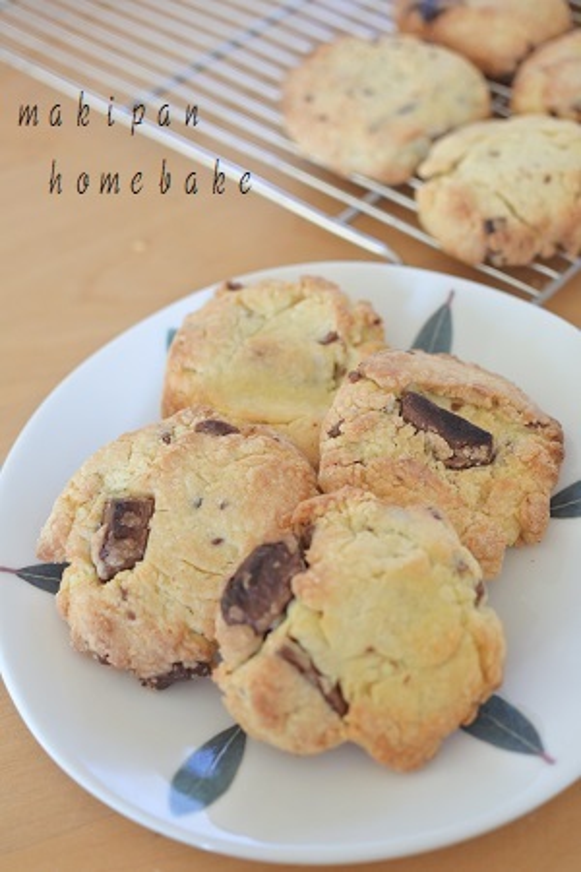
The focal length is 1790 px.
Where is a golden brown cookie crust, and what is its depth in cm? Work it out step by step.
Pixel: (366, 636)
Opposite edges: (258, 737), (459, 543)
Apparent span = √((459 - 258)² + (737 - 543)²) = 279 px
Physical span ≈ 6.5 cm
Depth = focal length × physical span / apparent span = 1790 × 6.5 / 279 = 41.7 cm
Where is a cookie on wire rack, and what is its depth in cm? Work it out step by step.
Pixel: (378, 103)
Opposite edges: (285, 117), (487, 88)
Apparent span = √((487 - 285)² + (117 - 88)²) = 204 px
Physical span ≈ 7.2 cm
Depth = focal length × physical span / apparent span = 1790 × 7.2 / 204 = 63.2 cm
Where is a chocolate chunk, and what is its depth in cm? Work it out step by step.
Pixel: (262, 586)
Opposite edges: (233, 624), (287, 543)
Apparent span = √((287 - 233)² + (624 - 543)²) = 97 px
Physical span ≈ 2.3 cm
Depth = focal length × physical span / apparent span = 1790 × 2.3 / 97 = 42.4 cm
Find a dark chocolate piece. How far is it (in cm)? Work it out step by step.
Pixel: (450, 431)
Opposite edges: (401, 398), (490, 462)
Apparent span = √((490 - 401)² + (462 - 398)²) = 110 px
Physical span ≈ 2.9 cm
Depth = focal length × physical span / apparent span = 1790 × 2.9 / 110 = 47.2 cm
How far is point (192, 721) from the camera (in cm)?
44.1
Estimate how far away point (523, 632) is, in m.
0.45
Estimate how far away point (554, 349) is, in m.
0.52
